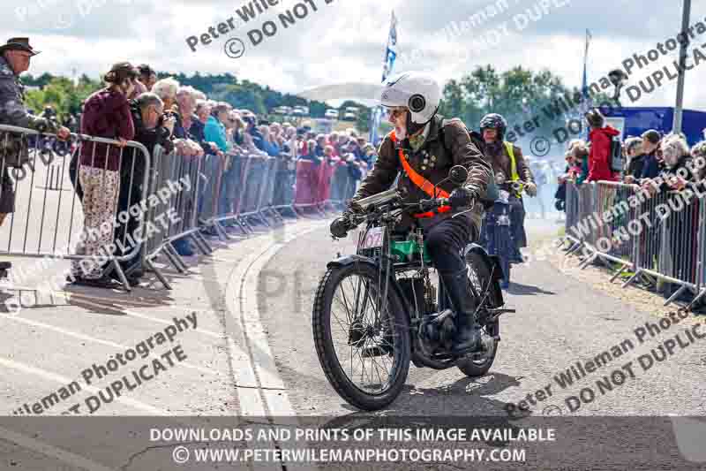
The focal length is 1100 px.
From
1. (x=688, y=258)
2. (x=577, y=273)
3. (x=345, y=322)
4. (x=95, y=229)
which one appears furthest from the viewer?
(x=577, y=273)

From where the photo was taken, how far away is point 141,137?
10633mm

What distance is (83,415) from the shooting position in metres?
5.52

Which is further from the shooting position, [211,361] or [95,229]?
[95,229]

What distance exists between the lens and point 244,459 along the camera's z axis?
5023 mm

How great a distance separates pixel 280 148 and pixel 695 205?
43.9 feet

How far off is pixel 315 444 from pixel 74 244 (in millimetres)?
5590

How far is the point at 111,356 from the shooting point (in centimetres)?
702

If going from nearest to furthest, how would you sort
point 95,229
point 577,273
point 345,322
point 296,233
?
1. point 345,322
2. point 95,229
3. point 577,273
4. point 296,233

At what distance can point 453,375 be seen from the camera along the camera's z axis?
7527mm

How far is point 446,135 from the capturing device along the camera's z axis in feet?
22.2

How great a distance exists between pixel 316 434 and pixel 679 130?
15.9 meters

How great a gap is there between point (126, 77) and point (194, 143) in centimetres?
276

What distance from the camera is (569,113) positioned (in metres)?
30.3

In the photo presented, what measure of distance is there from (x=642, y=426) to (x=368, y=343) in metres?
1.58

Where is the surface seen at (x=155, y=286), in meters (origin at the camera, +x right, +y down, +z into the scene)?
(-1.89, 0.49, 10.56)

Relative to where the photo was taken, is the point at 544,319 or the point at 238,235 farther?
the point at 238,235

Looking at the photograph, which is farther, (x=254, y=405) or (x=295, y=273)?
(x=295, y=273)

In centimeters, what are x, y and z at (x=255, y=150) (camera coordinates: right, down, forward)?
(-168, -146, 1902)

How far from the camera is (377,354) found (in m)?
6.16

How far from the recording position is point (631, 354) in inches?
339

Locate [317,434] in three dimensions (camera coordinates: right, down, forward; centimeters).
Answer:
(-18, 101, 560)

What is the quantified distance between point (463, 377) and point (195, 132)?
8.00 m
